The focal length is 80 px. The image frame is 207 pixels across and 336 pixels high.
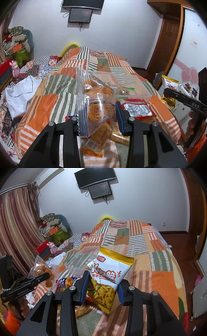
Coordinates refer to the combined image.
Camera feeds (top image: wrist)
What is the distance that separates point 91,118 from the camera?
0.240 feet

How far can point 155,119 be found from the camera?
244 mm

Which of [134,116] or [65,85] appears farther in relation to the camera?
[65,85]

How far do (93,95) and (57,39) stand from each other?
1.591m

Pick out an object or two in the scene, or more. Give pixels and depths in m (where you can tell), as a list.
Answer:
- wooden door (165, 42): 1.386 m
- clear plastic box (136, 88)
- red packet (137, 108): 0.187 m

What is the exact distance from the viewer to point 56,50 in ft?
4.150

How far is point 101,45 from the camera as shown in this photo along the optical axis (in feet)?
4.928

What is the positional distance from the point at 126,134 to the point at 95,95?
0.171 ft

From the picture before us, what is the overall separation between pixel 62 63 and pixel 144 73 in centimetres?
221.5

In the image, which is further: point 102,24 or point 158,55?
point 158,55

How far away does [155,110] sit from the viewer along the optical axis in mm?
290

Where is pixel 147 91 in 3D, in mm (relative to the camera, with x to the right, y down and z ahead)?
(233, 46, 385)

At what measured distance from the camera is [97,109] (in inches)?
3.03

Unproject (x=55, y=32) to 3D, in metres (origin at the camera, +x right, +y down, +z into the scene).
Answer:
(-0.887, -0.931, 1.037)

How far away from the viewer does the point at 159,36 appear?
4.950 ft

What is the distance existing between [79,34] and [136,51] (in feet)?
4.717

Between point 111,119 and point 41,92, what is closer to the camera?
point 111,119

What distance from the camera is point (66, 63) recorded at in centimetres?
55.5
